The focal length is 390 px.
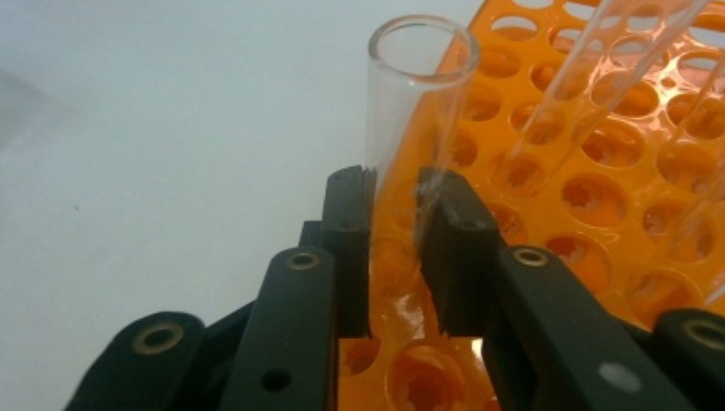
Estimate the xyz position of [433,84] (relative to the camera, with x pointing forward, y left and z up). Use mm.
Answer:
(61, -11, 19)

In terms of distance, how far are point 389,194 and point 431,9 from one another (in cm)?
20.8

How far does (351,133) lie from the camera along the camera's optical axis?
0.200 meters

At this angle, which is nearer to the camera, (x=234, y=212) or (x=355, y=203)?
(x=355, y=203)

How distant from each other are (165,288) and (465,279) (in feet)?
0.454

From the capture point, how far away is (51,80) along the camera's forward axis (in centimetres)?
24.6

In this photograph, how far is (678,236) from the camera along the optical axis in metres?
0.106

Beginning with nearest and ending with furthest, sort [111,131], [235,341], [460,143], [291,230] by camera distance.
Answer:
1. [235,341]
2. [460,143]
3. [291,230]
4. [111,131]

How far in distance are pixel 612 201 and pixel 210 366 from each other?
114mm

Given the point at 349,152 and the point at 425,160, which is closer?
the point at 425,160

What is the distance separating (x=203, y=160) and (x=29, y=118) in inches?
4.76

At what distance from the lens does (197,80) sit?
233mm

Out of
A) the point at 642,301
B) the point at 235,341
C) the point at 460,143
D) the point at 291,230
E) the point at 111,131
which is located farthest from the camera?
the point at 111,131

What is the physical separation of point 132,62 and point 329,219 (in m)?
0.235

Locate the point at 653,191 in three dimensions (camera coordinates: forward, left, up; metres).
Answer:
(0.114, -0.085, 0.004)

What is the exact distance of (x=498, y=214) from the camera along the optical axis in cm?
11.7

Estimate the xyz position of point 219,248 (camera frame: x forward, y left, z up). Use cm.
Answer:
(17.3, 6.3, -1.9)

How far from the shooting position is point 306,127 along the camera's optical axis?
0.205m

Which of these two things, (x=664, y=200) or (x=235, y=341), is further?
(x=664, y=200)

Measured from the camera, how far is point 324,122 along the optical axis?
0.205 meters

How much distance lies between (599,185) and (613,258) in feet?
0.078

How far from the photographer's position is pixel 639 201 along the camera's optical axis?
0.113 meters

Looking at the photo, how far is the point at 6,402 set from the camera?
149 mm
